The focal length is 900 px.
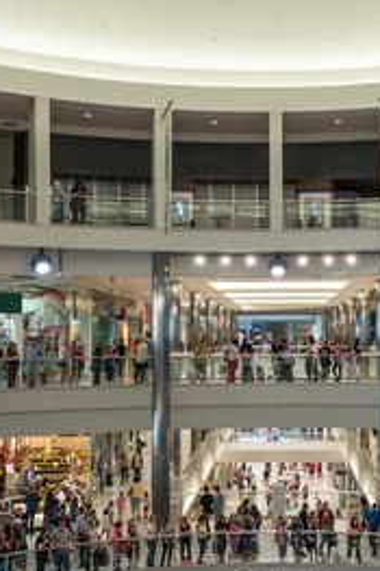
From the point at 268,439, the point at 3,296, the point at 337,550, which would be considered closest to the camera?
the point at 337,550

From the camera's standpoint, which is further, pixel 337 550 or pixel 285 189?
pixel 285 189

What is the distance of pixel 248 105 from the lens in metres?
20.6

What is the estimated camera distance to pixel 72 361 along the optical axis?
19.9 m

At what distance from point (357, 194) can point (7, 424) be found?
1119 centimetres

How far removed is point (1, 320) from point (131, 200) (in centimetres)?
509

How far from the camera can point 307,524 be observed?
63.2 ft

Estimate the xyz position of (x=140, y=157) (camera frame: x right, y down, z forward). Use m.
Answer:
(-1.33, -3.49, 24.49)

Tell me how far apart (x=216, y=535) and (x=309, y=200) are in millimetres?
7831

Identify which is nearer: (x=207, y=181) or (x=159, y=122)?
(x=159, y=122)

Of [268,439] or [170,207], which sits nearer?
[170,207]

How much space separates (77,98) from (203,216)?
385 centimetres

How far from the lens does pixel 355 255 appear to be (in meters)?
21.1

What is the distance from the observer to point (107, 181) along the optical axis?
24.4 metres

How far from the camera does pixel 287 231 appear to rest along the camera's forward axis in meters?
20.7

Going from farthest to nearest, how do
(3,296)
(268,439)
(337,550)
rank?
(268,439) → (3,296) → (337,550)

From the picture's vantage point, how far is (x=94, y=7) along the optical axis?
20.8 m

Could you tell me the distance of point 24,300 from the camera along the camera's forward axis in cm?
2332

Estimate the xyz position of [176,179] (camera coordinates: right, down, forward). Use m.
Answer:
(-0.34, -2.96, 24.92)

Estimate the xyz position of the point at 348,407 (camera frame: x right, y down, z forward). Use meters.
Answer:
(3.63, 2.78, 20.32)

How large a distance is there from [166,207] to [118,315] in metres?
7.76

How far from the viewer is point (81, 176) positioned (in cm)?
2422

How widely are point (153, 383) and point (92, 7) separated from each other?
28.7 ft
